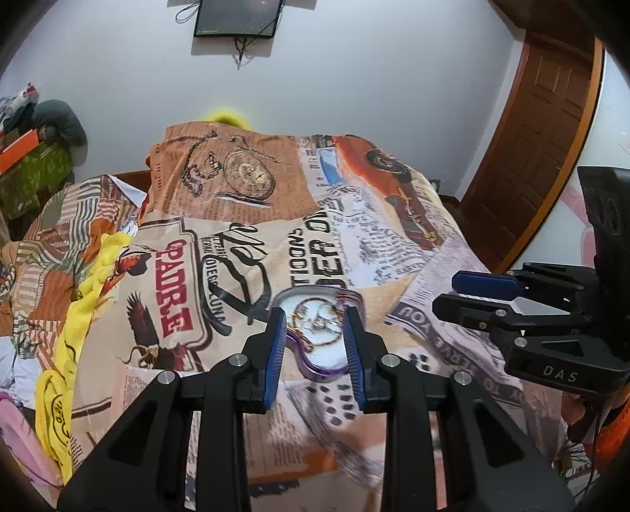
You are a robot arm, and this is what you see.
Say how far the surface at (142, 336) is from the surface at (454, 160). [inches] Around 89.3in, point to point.
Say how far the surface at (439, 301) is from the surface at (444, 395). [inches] Around 3.4in, point to point.
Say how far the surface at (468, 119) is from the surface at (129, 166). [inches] Around 97.3in, point to point.
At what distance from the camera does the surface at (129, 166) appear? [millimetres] Close to 1066mm.
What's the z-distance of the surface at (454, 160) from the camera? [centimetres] I'd estimate 174.8cm.
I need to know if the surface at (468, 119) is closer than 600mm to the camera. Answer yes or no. no
